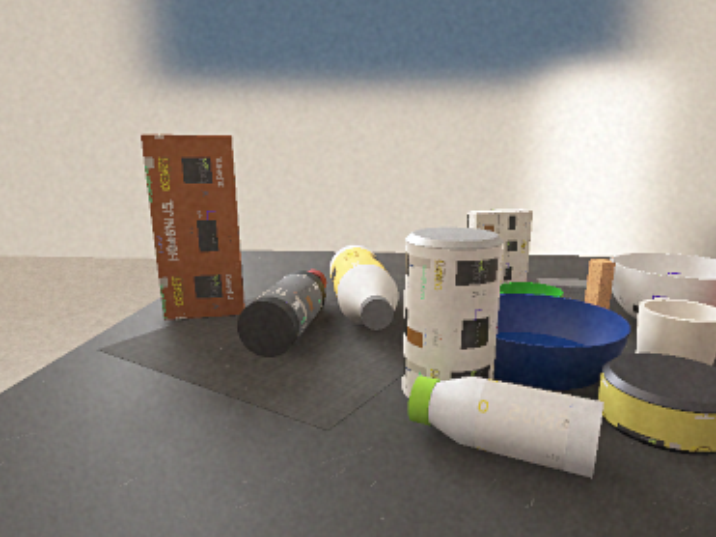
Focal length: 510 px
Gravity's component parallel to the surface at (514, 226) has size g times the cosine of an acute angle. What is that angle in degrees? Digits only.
0

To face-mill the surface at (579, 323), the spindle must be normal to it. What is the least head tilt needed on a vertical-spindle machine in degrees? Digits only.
72

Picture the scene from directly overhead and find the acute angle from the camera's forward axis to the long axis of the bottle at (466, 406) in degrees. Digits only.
62

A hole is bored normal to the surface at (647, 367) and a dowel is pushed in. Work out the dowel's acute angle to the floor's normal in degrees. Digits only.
0

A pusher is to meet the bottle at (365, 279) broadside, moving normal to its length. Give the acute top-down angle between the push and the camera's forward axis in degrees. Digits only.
83

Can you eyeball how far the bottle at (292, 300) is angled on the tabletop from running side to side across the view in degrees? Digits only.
80

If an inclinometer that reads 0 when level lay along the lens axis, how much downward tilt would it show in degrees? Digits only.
13

